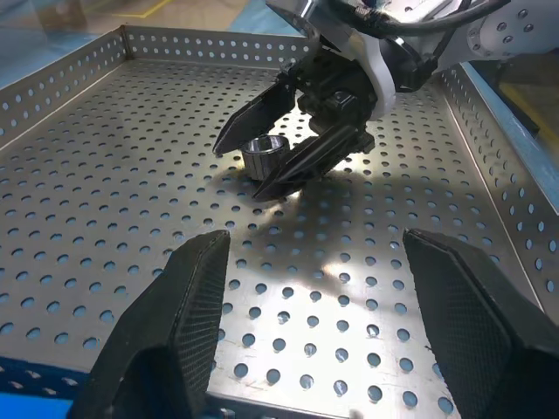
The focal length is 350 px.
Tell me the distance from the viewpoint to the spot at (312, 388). roughly 0.151 m
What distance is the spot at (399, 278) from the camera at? roughly 0.192 m
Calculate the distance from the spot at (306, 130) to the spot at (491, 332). roughly 0.268 m
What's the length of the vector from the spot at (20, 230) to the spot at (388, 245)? roughly 0.232 m
